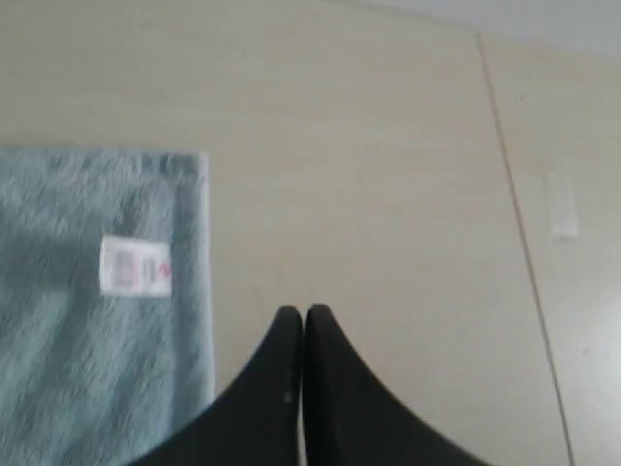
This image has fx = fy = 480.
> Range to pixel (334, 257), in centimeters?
~32.7 centimeters.
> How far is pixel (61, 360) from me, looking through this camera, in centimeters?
~25.1 centimeters.
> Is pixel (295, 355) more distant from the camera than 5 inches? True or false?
False.
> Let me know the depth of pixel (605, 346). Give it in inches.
~15.4 inches.
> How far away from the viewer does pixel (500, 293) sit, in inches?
~14.5 inches.
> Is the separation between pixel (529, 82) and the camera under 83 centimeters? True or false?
True.
